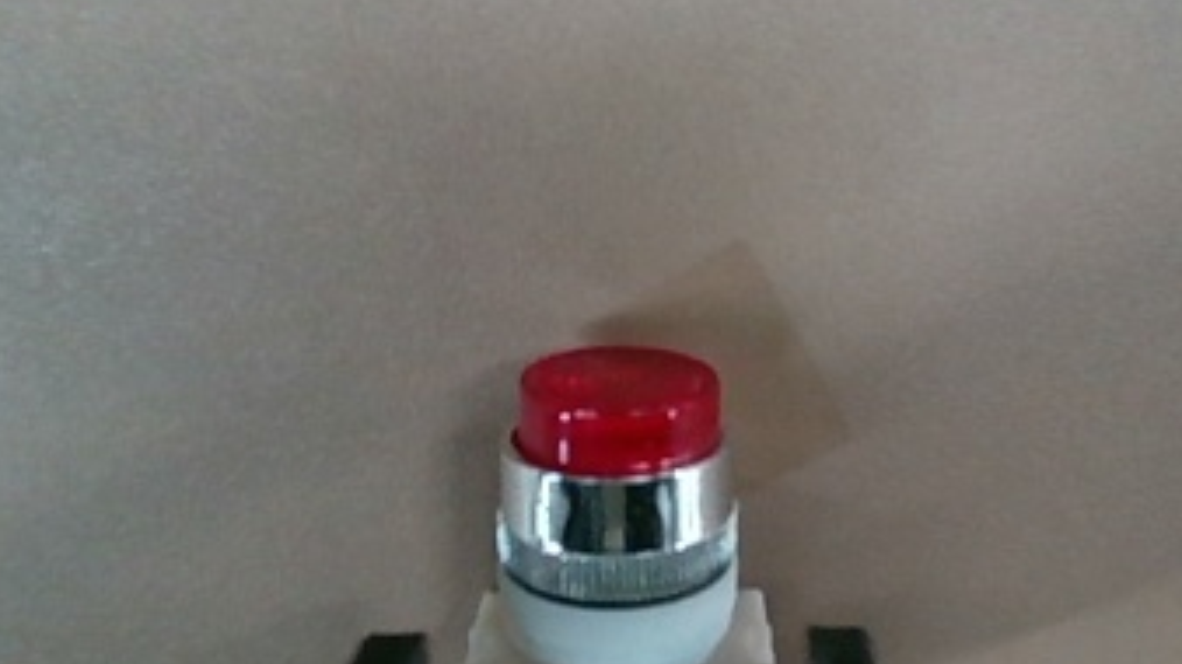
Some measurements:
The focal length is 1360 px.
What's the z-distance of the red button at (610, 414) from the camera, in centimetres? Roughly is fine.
15 cm

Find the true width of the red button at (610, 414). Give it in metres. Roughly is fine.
0.02 m

